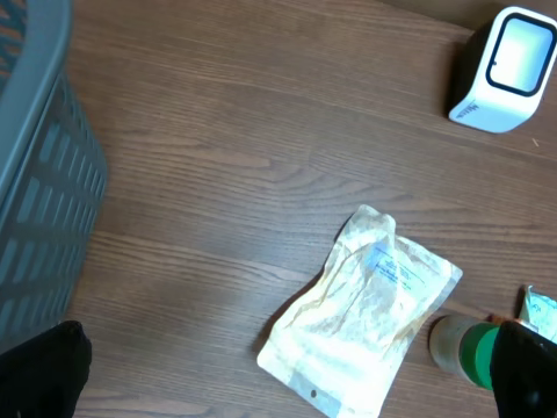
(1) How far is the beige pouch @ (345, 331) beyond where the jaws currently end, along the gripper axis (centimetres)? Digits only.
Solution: 24.3
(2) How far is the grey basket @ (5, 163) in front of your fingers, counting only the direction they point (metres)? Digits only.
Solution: 0.079
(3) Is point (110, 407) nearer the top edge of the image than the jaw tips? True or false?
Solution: False
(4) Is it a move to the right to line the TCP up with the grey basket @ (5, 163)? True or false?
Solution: False
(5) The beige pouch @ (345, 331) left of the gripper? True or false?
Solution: False
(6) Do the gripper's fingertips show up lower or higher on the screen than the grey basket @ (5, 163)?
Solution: Lower
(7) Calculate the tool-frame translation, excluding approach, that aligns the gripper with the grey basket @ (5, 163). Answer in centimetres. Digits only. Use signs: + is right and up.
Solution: -11.2, 2.1
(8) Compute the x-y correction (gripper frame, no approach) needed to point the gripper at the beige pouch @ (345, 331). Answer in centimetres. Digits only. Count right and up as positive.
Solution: 8.0, -23.0
